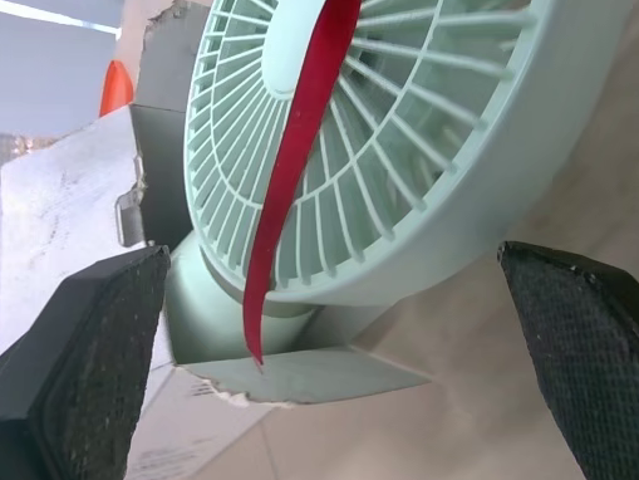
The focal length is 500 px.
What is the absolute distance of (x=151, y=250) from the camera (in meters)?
0.09

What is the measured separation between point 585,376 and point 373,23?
0.242ft

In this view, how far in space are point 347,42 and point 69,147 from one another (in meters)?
0.20

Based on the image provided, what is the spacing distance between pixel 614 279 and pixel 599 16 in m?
0.04

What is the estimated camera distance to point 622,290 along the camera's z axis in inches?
2.78

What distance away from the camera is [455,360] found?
0.17m

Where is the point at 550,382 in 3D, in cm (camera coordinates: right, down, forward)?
(3.9, 2.4, 8.4)

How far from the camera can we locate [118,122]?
24.7 cm

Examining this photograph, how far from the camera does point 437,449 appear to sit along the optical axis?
0.566 ft

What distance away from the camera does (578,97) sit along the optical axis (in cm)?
7.7

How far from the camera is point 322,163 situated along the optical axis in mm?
105

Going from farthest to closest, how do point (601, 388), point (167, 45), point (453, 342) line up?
1. point (167, 45)
2. point (453, 342)
3. point (601, 388)

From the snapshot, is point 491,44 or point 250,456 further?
point 250,456

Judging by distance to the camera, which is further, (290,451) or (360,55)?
(290,451)

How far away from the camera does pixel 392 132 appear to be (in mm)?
88

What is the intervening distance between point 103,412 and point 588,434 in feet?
0.23

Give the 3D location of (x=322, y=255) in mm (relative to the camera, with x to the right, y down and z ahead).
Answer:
(1, 3, 102)

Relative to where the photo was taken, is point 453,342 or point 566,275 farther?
point 453,342

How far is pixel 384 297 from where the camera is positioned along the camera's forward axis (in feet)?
0.35

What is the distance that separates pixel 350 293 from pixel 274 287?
0.02 m

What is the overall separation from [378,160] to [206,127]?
0.269 ft

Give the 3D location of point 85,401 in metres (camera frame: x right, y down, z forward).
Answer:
(-0.029, 0.020, 0.062)

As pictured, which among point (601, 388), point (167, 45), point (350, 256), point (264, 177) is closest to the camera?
point (601, 388)
